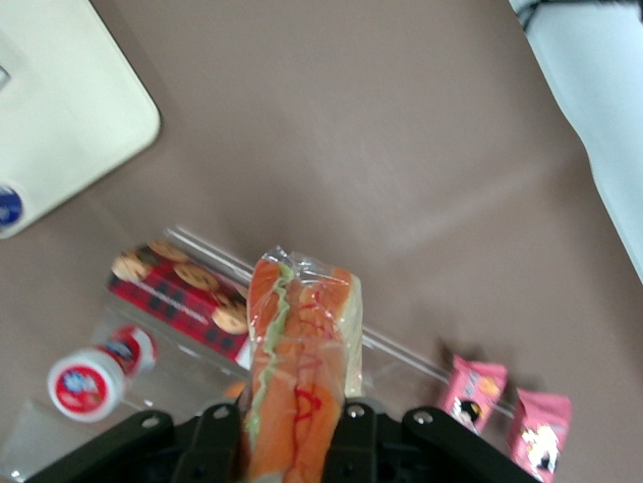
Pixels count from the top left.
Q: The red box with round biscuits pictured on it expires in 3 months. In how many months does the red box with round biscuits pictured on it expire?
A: The red box expires in 3 months.
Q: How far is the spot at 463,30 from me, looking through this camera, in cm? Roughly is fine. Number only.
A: 44
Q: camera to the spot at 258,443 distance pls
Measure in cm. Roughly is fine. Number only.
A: 11
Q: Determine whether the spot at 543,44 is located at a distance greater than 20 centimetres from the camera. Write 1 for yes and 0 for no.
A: 1
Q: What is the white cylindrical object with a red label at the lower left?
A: A small bottle
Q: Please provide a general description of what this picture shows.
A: A black gripper is positioned in front of a clear-wrapped food item, with several packaged goods and a transparent tray on a brownish-grey surface.
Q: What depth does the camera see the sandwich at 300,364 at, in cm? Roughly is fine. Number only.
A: 13
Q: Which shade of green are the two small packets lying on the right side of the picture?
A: Pink
